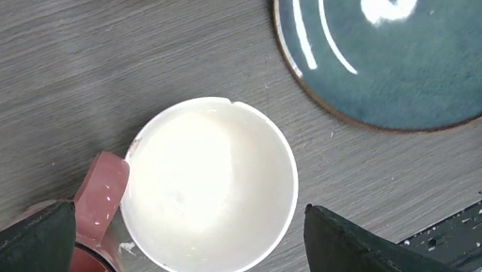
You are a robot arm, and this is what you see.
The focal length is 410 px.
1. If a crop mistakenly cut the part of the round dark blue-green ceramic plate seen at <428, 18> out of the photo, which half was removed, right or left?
right
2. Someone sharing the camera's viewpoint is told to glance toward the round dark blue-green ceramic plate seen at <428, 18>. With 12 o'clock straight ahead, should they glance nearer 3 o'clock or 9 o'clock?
3 o'clock
